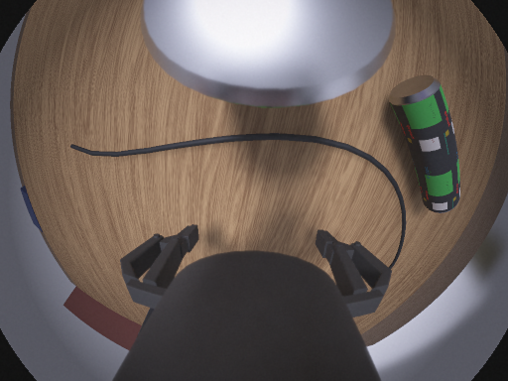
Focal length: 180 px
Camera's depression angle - 64°
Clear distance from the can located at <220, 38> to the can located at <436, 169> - 0.066 meters
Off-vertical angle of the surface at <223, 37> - 90°
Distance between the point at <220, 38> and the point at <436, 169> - 0.178 meters
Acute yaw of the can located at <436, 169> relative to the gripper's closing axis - 47°
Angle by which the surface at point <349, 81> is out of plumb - 45°
